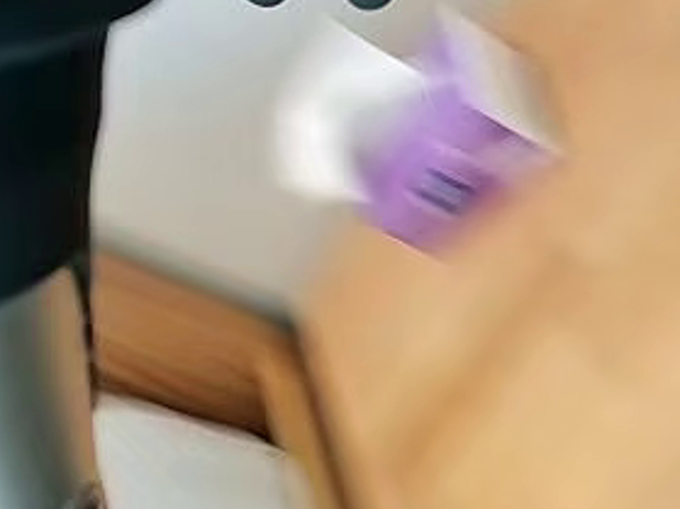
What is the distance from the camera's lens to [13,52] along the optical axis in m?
0.057

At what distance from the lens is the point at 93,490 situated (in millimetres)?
91

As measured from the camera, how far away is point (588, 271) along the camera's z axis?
0.357 meters

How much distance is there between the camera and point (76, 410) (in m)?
0.096

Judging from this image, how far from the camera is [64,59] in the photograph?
0.206 ft

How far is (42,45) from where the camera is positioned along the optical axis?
0.058m

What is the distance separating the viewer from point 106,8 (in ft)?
0.199
